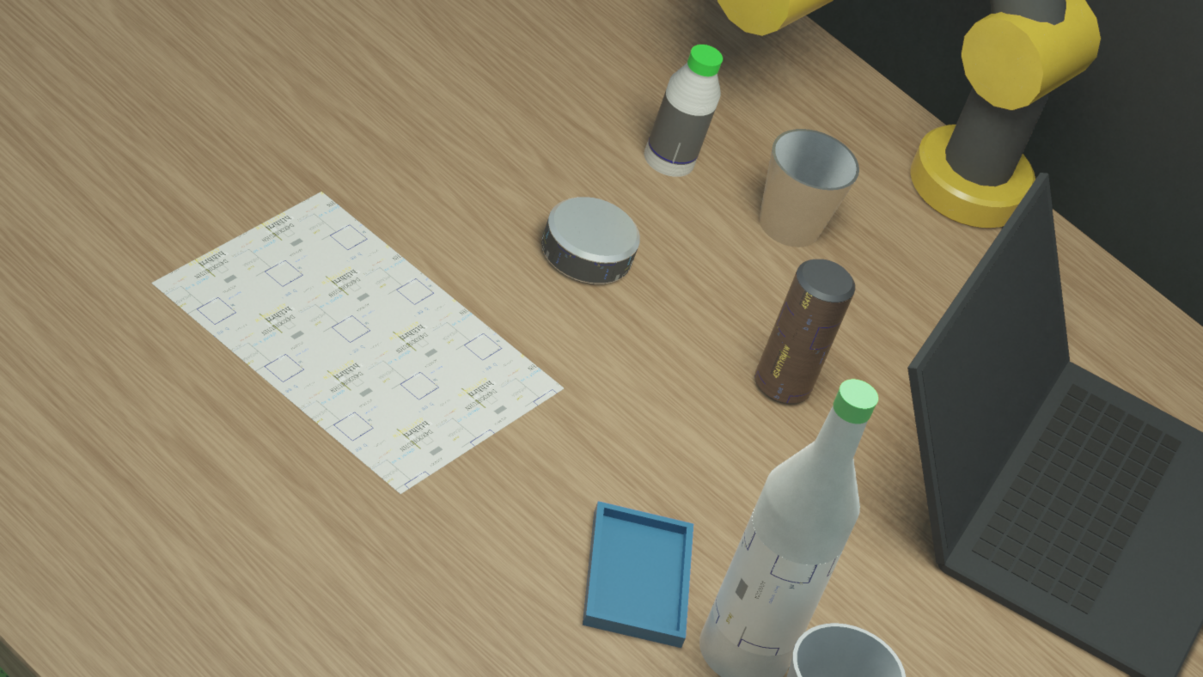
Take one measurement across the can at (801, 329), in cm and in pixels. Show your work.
Physical size ~ 5.2 cm
Edges: (776, 319), (832, 343)
Size in pixels = sqrt((832 - 776)**2 + (343 - 319)**2) = 61 px
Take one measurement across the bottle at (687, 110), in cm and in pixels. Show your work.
Physical size ~ 4.9 cm
Edges: (661, 101), (711, 119)
Size in pixels = sqrt((711 - 661)**2 + (119 - 101)**2) = 53 px
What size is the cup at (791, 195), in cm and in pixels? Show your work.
Physical size ~ 10.8 cm
Edges: (766, 233), (830, 137)
Size in pixels = sqrt((830 - 766)**2 + (233 - 137)**2) = 115 px
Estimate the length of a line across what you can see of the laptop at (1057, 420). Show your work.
Physical size ~ 41.0 cm
Edges: (1024, 195), (1092, 654)
Size in pixels = sqrt((1092 - 1024)**2 + (654 - 195)**2) = 464 px
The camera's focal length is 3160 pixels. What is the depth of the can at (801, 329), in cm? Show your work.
Distance from the camera = focal length * physical size / size in pixels = 3160 * 5.2 / 61 = 269.4 cm
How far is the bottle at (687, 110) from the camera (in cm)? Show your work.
Distance from the camera = focal length * physical size / size in pixels = 3160 * 4.9 / 53 = 292.2 cm
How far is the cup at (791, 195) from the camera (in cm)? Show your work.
Distance from the camera = focal length * physical size / size in pixels = 3160 * 10.8 / 115 = 296.8 cm
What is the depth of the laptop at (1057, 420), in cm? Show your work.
Distance from the camera = focal length * physical size / size in pixels = 3160 * 41.0 / 464 = 279.2 cm
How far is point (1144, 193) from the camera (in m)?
3.149
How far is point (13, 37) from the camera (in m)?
2.872
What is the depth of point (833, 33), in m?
3.350
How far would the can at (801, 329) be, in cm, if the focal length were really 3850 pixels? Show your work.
Distance from the camera = focal length * physical size / size in pixels = 3850 * 5.2 / 61 = 328.2 cm
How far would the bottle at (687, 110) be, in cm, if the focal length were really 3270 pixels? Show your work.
Distance from the camera = focal length * physical size / size in pixels = 3270 * 4.9 / 53 = 302.3 cm
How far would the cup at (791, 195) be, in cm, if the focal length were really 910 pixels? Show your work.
Distance from the camera = focal length * physical size / size in pixels = 910 * 10.8 / 115 = 85.5 cm
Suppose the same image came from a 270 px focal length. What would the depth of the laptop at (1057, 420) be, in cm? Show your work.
Distance from the camera = focal length * physical size / size in pixels = 270 * 41.0 / 464 = 23.9 cm
